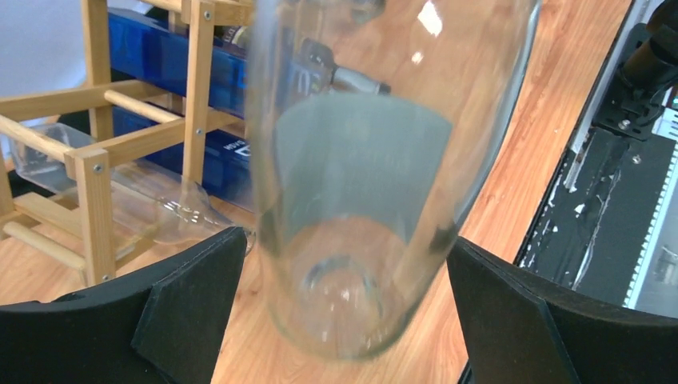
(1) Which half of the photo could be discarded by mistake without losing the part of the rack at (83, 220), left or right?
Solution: right
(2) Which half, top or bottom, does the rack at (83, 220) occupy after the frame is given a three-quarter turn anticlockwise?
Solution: top
